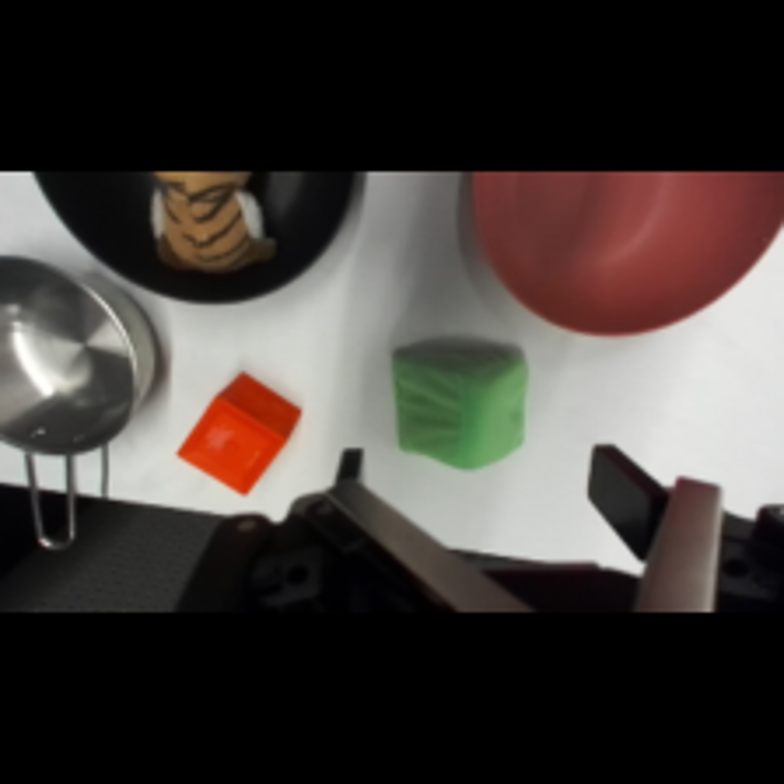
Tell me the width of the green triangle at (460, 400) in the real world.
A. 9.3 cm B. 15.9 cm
A. 9.3 cm
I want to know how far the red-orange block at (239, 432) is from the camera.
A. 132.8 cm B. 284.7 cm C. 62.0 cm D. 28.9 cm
D. 28.9 cm
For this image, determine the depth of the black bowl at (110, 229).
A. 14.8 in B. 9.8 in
B. 9.8 in
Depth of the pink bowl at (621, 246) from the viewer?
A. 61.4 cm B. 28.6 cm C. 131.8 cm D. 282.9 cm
B. 28.6 cm
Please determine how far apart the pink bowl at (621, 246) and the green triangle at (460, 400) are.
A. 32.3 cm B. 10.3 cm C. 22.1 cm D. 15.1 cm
D. 15.1 cm
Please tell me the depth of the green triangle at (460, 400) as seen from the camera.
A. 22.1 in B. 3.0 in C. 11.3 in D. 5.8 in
C. 11.3 in
